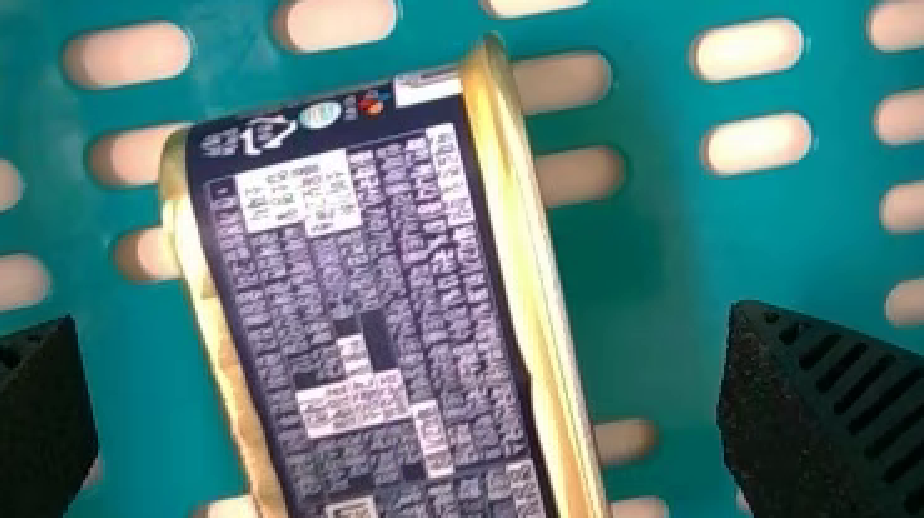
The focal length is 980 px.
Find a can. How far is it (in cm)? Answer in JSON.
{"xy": [359, 233], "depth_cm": 12.8}
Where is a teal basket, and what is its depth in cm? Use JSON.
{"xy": [897, 43], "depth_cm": 18.2}
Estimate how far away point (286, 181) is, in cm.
12.7
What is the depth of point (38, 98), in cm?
16.8
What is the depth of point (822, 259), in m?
0.191
